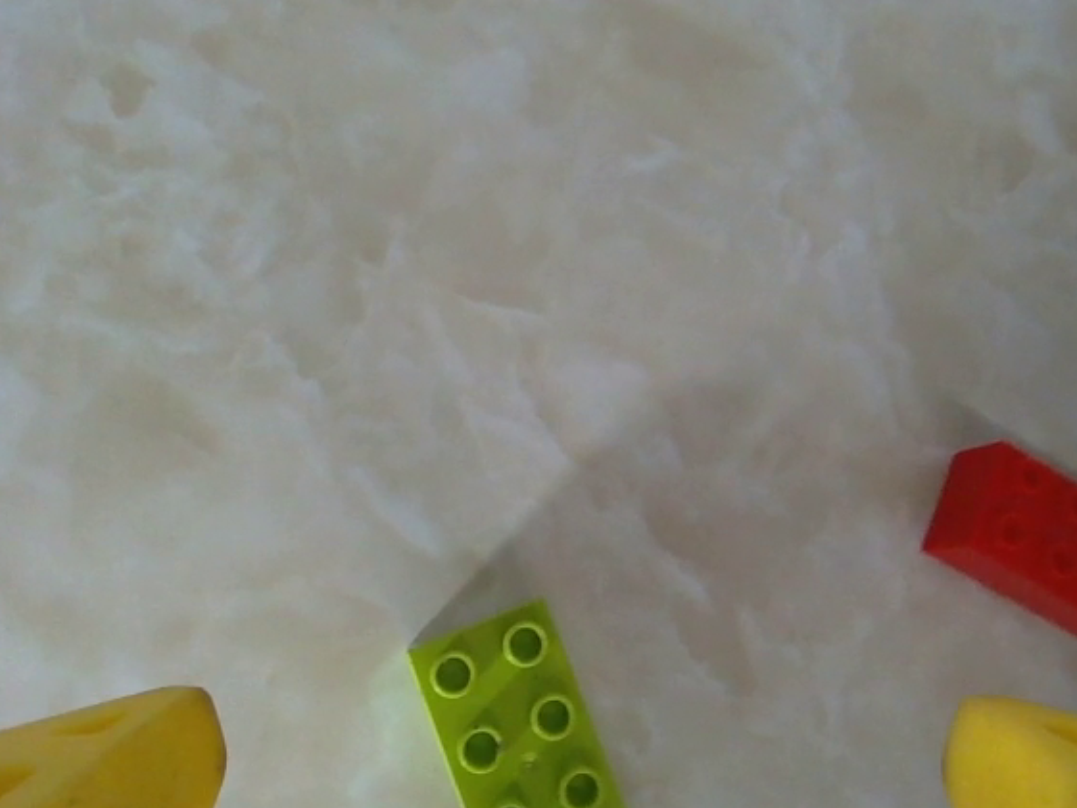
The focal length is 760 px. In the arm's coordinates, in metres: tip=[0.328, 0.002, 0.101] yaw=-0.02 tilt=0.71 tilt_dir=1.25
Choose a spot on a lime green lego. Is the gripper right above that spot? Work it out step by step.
Lime green lego: pixel (509, 716)
Going straight down, the gripper lands at: (499, 686)
Gap right in the picture ≈ 0.002 m
Gap up in the picture ≈ -0.006 m
Picture right, in the arm's axes = (cos(yaw), sin(yaw)) = (cos(-0.02), sin(-0.02)) = (1.000, -0.020)
Picture up, in the arm's axes = (-sin(yaw), cos(yaw)) = (0.020, 1.000)
Move = gap right * picture right + gap up * picture up = 0.002 * (1.000, -0.020) + (-0.006) * (0.020, 1.000) = (0.002, -0.006) m
Target = tip + move = (0.328, 0.002) + (0.002, -0.006) = (0.330, -0.004) m
Distance to move = sqrt(0.002^2 + (-0.006)^2) = 0.006 m
Lined up (within 0.02 m)? 0.006 < 0.02, so yes
